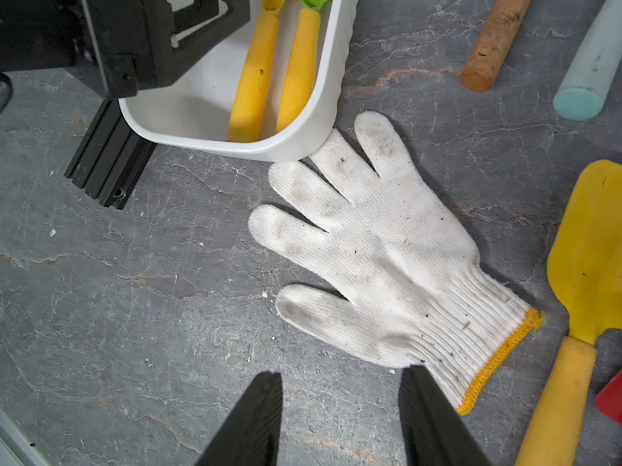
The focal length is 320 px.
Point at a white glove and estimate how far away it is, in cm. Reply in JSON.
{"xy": [387, 246], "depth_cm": 23.8}
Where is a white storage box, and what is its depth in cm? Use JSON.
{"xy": [179, 116], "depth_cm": 28.5}
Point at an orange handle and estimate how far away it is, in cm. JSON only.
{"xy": [503, 23], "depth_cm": 22.0}
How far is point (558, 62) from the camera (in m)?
0.232
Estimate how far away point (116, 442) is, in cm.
27.3
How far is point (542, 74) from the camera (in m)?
0.234
